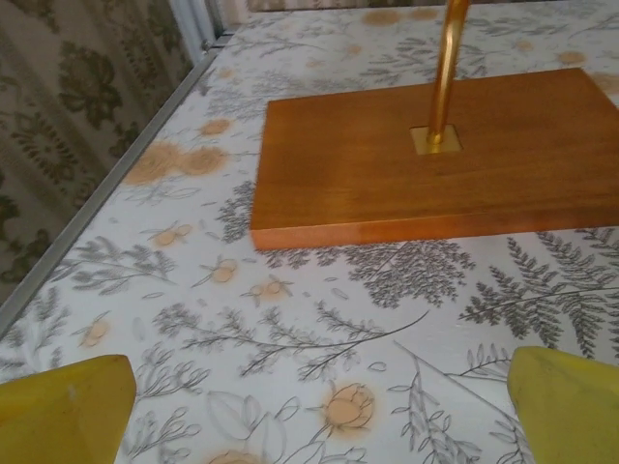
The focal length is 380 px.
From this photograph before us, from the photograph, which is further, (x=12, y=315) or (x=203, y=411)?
(x=12, y=315)

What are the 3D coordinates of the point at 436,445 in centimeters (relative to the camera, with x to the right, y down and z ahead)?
(4.6, 7.8, 13.8)

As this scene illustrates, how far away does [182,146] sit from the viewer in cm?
27.8

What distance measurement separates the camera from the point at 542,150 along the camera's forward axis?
202 millimetres

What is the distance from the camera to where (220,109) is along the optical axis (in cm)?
30.3

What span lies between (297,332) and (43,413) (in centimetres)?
11.5

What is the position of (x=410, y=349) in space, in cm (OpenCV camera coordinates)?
(4.2, 5.0, 16.1)

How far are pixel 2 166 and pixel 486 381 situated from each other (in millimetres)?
320

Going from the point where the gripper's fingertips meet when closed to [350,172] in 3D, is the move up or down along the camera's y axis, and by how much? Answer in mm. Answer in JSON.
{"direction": "up", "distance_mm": 68}

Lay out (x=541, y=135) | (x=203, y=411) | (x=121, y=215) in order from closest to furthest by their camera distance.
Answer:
(x=203, y=411)
(x=541, y=135)
(x=121, y=215)

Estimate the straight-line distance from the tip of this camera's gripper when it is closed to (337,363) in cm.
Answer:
7.2

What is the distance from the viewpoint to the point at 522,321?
6.39 inches

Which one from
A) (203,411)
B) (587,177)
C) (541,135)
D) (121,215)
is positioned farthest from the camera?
(121,215)

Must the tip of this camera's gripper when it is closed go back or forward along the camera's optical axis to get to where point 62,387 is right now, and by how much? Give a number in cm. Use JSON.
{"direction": "back", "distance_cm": 2.0}

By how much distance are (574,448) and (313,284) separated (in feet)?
0.42

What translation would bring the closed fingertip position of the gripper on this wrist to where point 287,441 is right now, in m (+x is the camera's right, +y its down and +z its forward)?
(-0.012, 0.047, 0.051)

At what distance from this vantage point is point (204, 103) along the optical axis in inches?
12.27

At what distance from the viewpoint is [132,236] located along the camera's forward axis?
226mm

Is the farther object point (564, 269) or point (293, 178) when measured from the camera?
point (293, 178)

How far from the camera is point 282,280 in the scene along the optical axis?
192 mm

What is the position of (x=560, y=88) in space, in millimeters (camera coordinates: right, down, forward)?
(156, -91, 234)

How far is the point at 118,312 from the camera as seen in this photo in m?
0.19

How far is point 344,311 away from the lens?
176 millimetres

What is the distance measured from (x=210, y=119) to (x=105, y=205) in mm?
103

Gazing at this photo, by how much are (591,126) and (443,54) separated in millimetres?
103

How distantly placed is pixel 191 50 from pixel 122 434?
45.0 cm

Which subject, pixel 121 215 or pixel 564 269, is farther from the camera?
pixel 121 215
